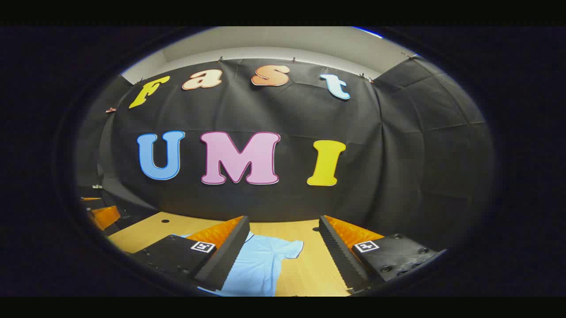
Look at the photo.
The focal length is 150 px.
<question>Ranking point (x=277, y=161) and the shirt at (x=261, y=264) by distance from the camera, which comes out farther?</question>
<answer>point (x=277, y=161)</answer>
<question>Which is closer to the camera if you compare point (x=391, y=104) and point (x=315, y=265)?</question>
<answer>point (x=315, y=265)</answer>
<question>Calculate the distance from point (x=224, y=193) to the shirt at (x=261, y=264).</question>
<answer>411 millimeters</answer>
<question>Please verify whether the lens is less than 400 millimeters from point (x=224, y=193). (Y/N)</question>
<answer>N</answer>
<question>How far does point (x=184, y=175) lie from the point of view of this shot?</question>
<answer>572 millimeters</answer>
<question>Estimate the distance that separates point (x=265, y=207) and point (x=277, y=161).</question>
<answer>273 millimeters</answer>
